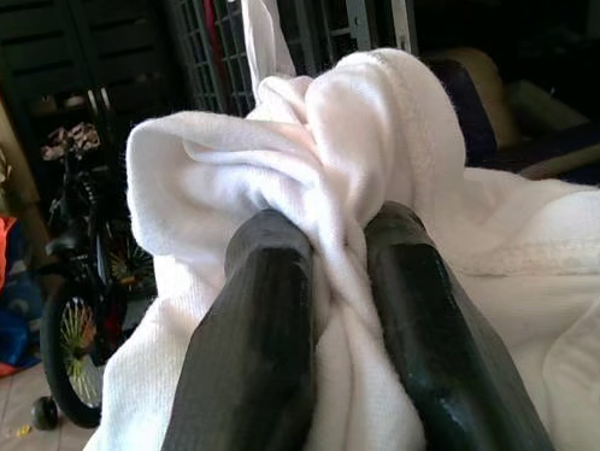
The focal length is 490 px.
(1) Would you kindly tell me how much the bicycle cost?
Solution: I'm sorry, but I can't tell its price from the photo.
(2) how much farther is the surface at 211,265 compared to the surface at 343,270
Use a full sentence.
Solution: Relative to the camera, the surface at 211,265 is deeper than the surface at 343,270 by 1.1 in.
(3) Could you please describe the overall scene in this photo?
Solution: Two dark gripper fingers are pressed against a bunched-up white cloth in the middle of the view. Behind it on the left, a small bicycle stands on a tiled floor near a dark cabinet. The background on the right is dim, with what looks like seating.
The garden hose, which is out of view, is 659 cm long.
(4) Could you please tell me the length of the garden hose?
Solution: The garden hose is 659 cm long.
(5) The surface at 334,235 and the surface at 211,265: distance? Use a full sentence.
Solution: The distance of the surface at 334,235 from the surface at 211,265 is about 1.4 in.
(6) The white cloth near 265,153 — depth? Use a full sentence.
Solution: The white cloth near 265,153 is at a depth of 3.4 in.
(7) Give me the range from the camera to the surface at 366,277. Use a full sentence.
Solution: From the viewpoint of this photo, the surface at 366,277 is 2.8 in away.
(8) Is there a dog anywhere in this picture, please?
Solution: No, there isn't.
